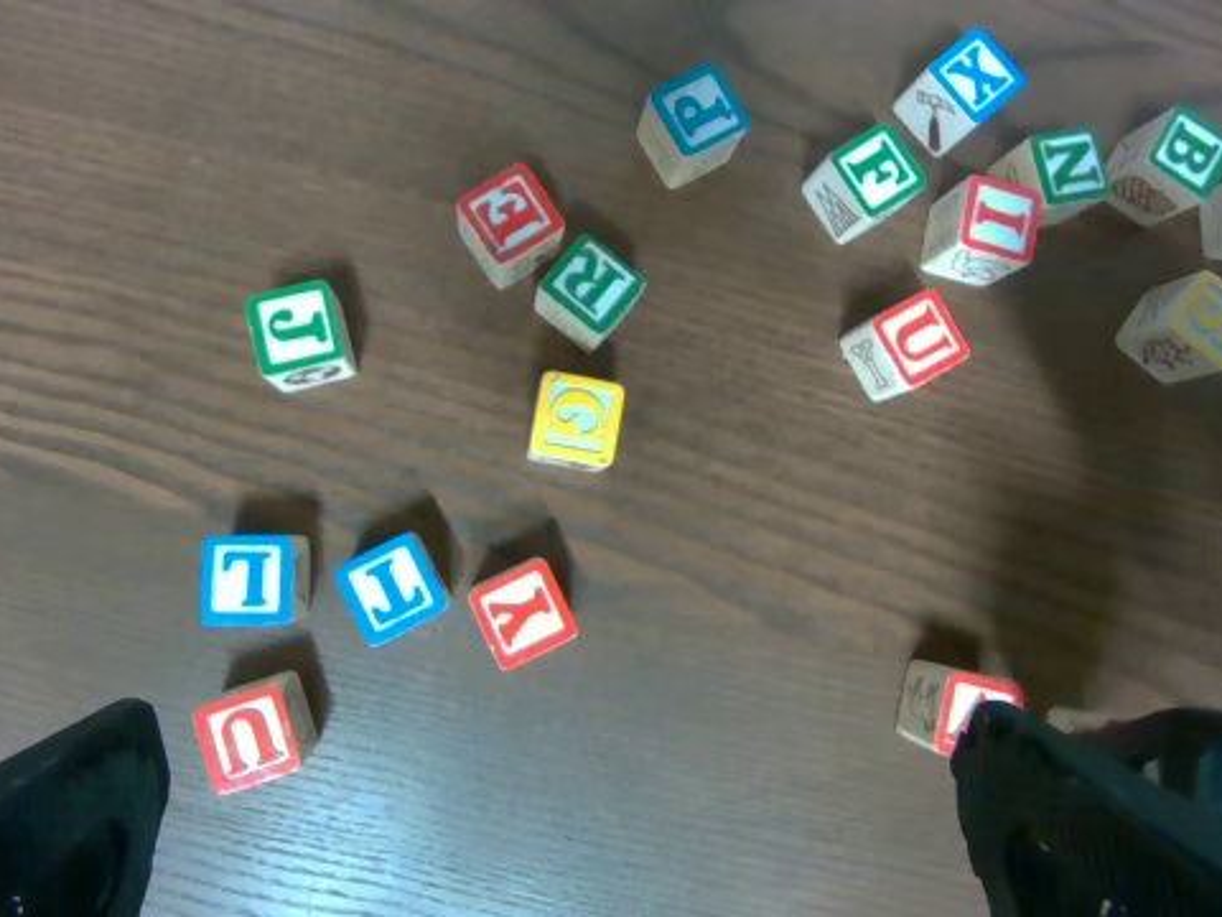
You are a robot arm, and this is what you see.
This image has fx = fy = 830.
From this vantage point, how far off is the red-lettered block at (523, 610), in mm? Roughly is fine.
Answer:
~287 mm
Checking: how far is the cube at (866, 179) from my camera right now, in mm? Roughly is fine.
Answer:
~311 mm
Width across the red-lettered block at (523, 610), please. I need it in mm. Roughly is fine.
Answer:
~30 mm
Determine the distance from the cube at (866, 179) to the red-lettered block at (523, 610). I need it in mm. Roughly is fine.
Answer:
~205 mm
